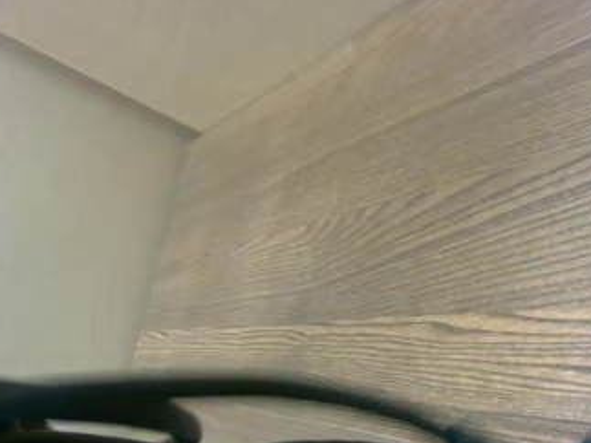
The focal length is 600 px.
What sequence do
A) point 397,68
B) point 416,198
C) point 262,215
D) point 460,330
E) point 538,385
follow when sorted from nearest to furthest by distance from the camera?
1. point 538,385
2. point 460,330
3. point 416,198
4. point 397,68
5. point 262,215

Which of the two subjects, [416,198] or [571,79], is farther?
[416,198]

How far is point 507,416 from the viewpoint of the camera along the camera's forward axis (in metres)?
0.40

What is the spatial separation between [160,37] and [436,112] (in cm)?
46.8

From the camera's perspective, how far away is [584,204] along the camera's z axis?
0.41 meters

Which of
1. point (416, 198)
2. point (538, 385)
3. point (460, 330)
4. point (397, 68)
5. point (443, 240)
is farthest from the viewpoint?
point (397, 68)

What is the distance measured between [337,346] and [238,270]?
0.875 feet

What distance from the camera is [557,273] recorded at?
1.350 feet

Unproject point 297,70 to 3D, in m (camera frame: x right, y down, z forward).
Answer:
(0.003, -0.214, 0.867)

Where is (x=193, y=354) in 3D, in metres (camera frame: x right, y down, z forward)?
(-0.145, 0.189, 0.834)

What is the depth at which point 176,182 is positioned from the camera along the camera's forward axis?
1.14m

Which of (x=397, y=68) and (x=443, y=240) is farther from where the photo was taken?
(x=397, y=68)

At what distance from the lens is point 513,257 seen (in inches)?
17.58

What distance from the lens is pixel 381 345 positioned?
1.732 ft

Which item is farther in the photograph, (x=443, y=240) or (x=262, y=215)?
(x=262, y=215)

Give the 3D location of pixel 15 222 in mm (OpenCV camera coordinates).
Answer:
(-462, 2, 976)

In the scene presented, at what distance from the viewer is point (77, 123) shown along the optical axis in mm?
1063

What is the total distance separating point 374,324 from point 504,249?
0.474 feet

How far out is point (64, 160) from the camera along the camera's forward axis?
103.9 cm

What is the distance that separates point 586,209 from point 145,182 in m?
0.85

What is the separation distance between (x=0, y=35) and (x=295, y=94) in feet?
1.80

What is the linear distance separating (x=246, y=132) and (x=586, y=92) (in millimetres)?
581

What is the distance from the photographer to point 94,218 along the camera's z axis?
3.423 ft
